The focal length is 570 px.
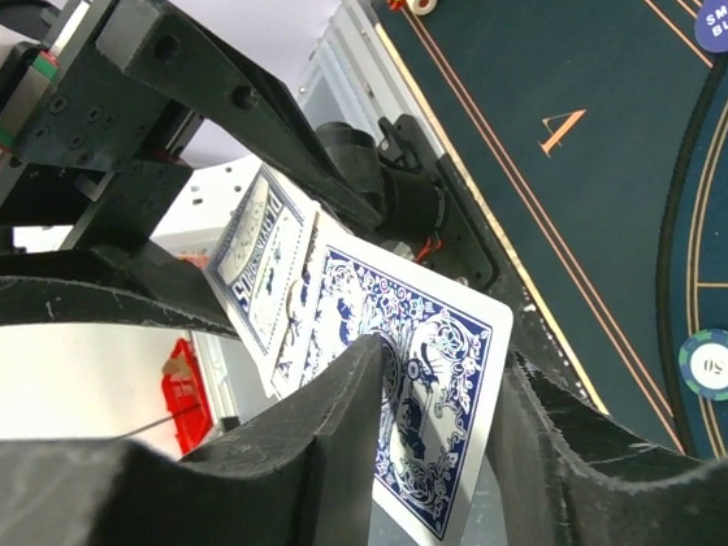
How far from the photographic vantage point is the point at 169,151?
226mm

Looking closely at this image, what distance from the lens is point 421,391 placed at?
134 millimetres

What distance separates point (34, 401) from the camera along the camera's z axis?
95.14 inches

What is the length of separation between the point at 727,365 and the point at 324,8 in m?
0.570

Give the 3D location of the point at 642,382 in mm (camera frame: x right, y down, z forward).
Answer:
(186, 73, 354)

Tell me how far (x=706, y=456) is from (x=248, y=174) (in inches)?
13.99

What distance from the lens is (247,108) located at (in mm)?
198

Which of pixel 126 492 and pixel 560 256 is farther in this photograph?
pixel 560 256

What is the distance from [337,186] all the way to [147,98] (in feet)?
0.233

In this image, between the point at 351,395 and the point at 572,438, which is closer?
the point at 572,438

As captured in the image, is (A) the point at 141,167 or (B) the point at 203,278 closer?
(A) the point at 141,167

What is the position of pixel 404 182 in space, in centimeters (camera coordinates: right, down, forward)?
(3.6, -7.6, 47.4)

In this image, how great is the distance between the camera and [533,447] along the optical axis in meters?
0.073

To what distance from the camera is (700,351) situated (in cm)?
31.2

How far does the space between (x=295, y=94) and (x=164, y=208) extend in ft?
1.716

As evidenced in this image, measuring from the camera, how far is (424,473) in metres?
0.131

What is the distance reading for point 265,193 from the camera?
0.233m

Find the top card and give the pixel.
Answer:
(433, 375)
